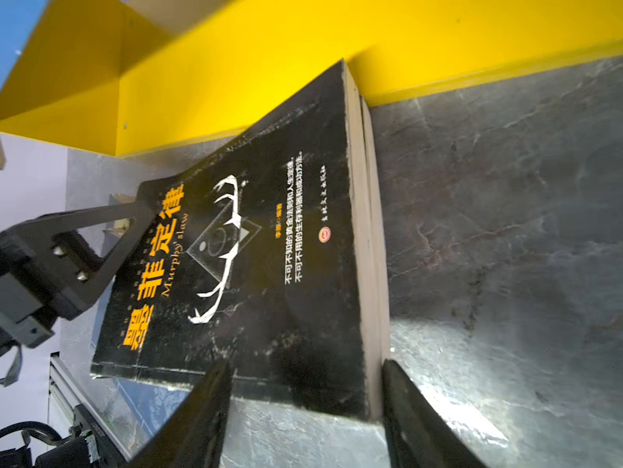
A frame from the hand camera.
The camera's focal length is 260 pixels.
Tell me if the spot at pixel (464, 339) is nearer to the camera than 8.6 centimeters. Nope.
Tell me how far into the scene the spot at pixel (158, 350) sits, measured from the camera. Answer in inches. 6.2 inches.
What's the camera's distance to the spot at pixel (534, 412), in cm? 11.6 centimeters.
